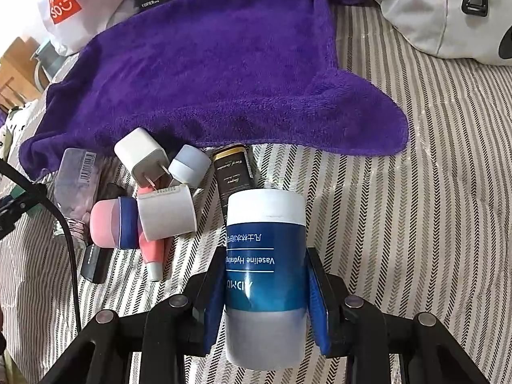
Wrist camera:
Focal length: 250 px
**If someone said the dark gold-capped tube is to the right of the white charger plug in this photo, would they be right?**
yes

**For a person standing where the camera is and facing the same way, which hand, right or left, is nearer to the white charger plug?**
left

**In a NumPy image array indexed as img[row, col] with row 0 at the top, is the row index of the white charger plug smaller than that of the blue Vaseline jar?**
yes

